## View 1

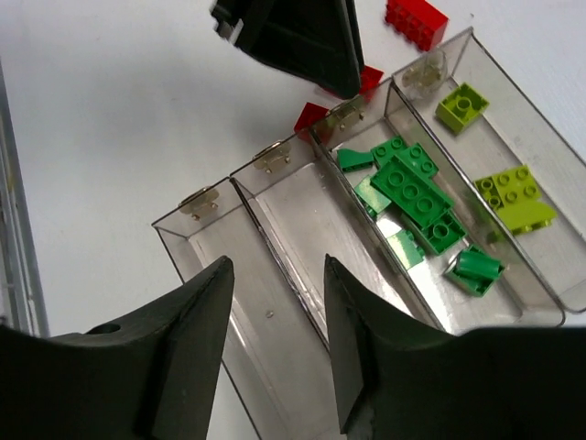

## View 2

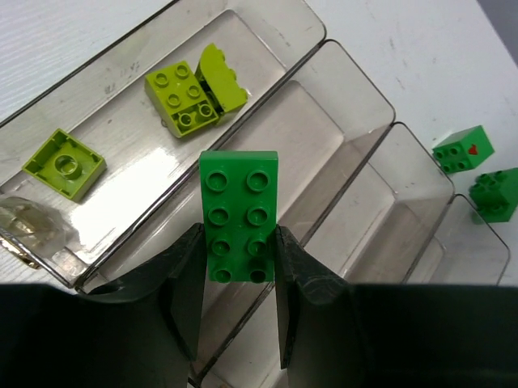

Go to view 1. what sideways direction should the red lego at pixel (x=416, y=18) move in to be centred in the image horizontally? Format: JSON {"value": "left"}
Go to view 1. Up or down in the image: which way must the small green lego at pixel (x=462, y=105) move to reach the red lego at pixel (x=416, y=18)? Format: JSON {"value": "up"}
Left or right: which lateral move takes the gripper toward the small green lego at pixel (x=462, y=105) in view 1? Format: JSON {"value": "right"}
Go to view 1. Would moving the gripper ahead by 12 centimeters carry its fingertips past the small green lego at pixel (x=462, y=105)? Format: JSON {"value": false}
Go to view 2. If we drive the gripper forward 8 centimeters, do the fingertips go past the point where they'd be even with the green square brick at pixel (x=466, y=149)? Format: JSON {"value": false}
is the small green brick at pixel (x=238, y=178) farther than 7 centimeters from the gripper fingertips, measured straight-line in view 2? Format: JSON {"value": false}
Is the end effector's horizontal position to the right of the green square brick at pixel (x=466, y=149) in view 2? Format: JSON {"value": false}
